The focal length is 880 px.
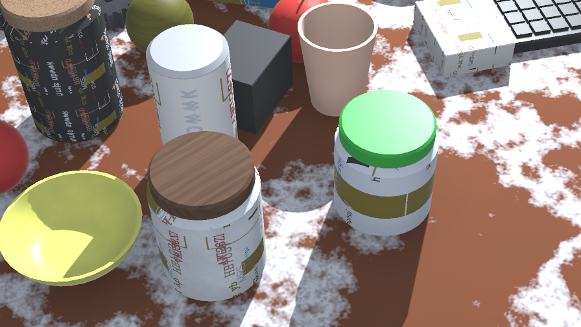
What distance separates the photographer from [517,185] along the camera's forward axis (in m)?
0.751

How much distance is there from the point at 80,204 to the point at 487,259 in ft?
1.105

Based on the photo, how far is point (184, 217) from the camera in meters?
0.606

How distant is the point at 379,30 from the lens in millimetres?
898

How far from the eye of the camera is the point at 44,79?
29.07 inches

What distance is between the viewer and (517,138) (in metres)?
0.789

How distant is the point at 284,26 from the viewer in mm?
825

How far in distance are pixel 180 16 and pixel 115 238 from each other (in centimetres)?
23.8

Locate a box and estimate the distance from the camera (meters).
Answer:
[258,72], 0.769 meters

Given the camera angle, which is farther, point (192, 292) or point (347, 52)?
point (347, 52)

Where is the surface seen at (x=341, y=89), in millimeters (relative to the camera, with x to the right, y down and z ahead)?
(45, -66, 784)

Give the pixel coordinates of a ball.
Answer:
(155,19)

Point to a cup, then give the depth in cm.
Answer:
(336, 66), 75.9 cm

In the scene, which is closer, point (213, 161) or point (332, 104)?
point (213, 161)

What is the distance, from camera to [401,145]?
654 millimetres

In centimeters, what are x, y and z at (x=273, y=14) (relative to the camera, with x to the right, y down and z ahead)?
(-1.6, -14.2, 83.9)

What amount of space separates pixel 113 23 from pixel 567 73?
17.94 inches

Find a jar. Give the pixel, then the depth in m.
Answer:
(385,162), 0.652 m

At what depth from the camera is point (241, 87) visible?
76.5cm

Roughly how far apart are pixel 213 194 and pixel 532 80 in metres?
0.383

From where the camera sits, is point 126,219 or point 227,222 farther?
point 126,219
